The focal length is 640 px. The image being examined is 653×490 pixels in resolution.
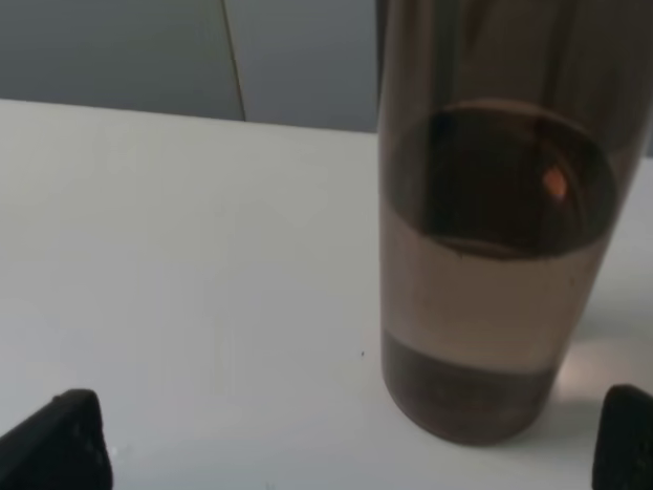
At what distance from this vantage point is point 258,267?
30.1cm

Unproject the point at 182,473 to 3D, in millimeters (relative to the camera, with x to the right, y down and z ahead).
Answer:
(-52, 83, 234)

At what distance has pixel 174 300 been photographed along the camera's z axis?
289 mm

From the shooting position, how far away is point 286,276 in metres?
0.297

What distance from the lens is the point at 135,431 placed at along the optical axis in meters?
0.247

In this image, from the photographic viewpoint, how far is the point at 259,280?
295 millimetres

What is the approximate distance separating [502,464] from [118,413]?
14.7cm

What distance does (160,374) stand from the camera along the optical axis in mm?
263

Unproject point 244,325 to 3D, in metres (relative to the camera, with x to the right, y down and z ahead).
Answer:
(-0.036, 0.035, 0.278)

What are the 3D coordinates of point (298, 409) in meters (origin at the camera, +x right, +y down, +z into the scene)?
(-0.011, 0.064, 0.250)

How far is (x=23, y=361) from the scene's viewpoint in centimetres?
27.0

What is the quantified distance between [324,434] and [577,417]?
0.098 meters

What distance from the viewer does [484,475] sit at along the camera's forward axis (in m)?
0.231

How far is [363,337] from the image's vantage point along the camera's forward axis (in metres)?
0.274

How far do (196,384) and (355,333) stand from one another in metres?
0.069

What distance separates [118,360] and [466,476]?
146mm
